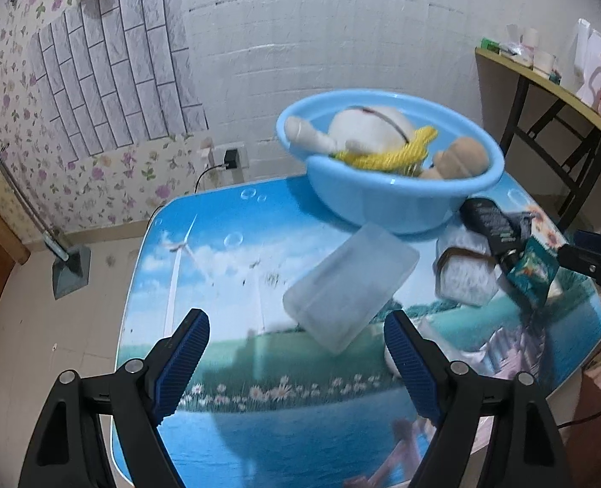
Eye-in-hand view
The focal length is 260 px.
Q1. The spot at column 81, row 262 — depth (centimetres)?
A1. 91.3 centimetres

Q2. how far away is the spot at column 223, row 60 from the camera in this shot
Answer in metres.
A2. 0.579 metres

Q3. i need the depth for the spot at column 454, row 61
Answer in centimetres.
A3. 57.8 centimetres

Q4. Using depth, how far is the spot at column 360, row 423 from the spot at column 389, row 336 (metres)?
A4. 0.097 metres

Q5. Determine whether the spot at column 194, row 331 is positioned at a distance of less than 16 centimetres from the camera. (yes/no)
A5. yes

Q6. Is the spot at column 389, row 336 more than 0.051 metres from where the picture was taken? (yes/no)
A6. yes

